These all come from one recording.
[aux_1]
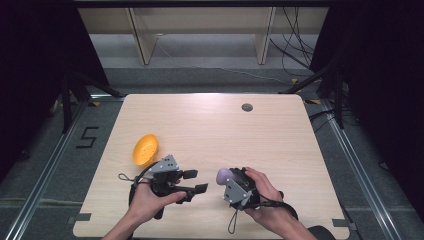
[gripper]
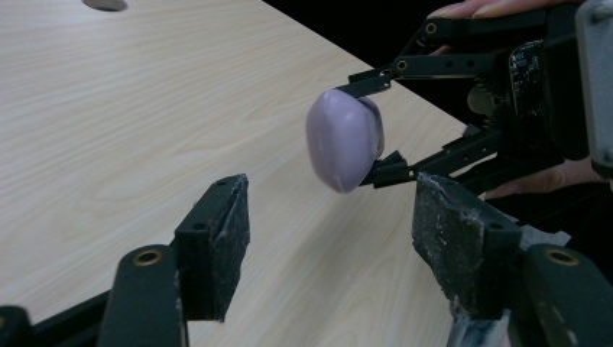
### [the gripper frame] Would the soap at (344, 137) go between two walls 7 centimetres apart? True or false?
true

